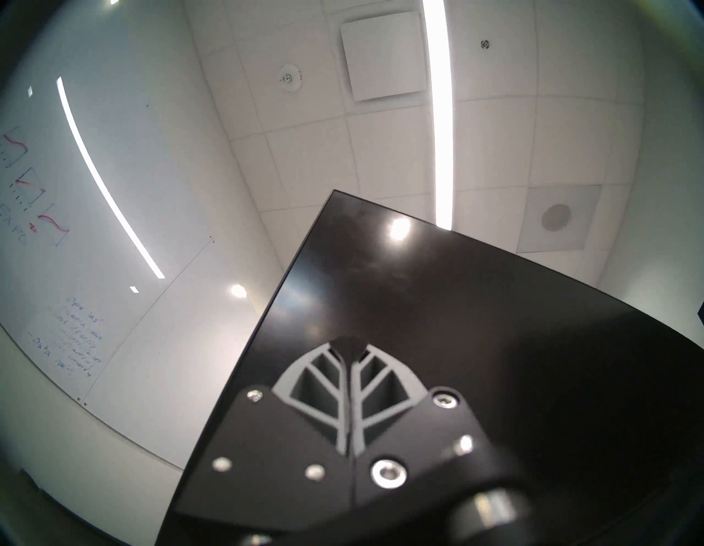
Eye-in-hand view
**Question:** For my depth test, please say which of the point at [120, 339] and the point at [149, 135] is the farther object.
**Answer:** the point at [149, 135]

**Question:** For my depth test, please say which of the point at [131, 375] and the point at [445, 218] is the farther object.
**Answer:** the point at [445, 218]

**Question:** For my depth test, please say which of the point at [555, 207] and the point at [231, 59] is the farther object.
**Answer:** the point at [555, 207]

